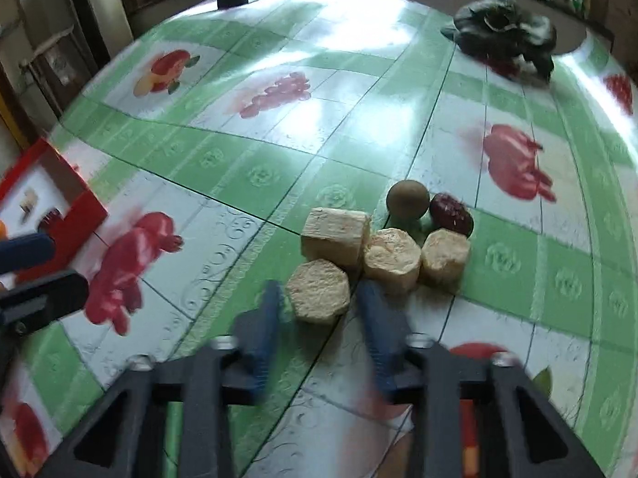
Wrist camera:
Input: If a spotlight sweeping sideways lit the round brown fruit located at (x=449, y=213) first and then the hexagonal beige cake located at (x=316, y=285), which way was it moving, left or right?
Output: Left.
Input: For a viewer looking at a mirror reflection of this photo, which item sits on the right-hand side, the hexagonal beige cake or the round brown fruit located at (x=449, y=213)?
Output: The hexagonal beige cake.
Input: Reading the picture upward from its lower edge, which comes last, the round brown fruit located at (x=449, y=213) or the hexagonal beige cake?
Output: The round brown fruit.
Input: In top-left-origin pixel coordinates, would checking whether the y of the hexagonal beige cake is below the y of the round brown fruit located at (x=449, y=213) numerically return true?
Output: No.
